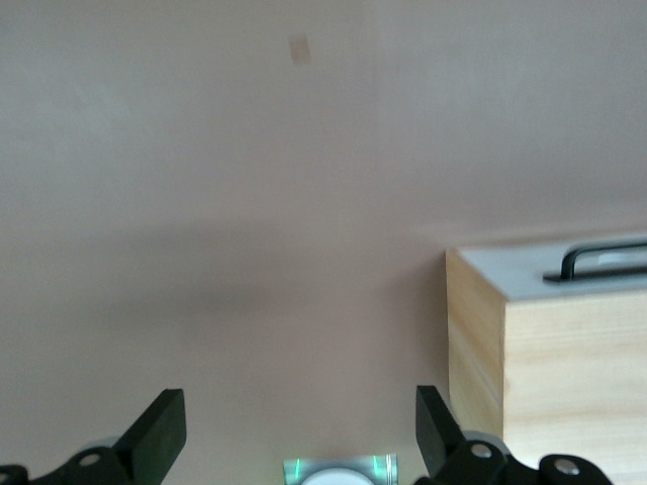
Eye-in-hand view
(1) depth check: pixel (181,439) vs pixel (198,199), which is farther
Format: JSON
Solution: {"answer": "pixel (198,199)"}
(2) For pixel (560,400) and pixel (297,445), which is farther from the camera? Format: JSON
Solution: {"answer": "pixel (297,445)"}
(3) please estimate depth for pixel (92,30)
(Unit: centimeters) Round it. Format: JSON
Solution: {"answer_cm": 49}
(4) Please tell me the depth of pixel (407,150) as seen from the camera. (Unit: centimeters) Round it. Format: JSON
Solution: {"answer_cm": 53}
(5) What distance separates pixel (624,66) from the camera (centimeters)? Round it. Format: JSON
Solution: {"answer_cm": 50}
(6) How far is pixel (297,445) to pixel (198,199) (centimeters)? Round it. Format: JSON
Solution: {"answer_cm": 43}
